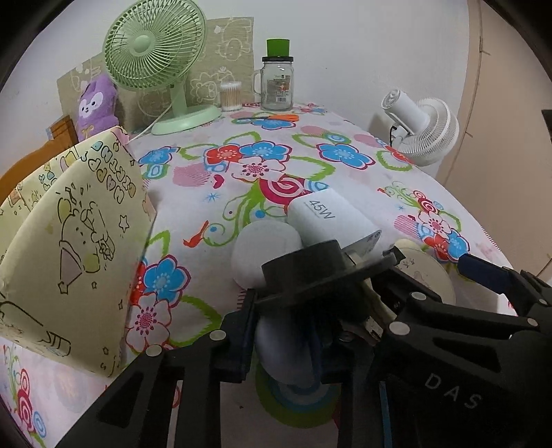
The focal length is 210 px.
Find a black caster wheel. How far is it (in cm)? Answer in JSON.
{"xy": [304, 276], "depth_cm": 9.2}
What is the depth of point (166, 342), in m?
0.106
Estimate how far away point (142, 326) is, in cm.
11.1
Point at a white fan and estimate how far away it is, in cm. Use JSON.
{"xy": [424, 131], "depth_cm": 49.8}
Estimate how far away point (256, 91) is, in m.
0.495
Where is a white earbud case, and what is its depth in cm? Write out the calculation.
Location: (266, 248)
Edges: (233, 278), (286, 223)
Size in pixels = √((286 − 233)² + (278 − 223)²) = 76 px
Physical size ≈ 5.1 cm
Depth = focal length × physical size ÷ size in pixels = 210 × 5.1 ÷ 76 = 14.1 cm
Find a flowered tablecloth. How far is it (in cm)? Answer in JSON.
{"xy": [262, 165], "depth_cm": 23.9}
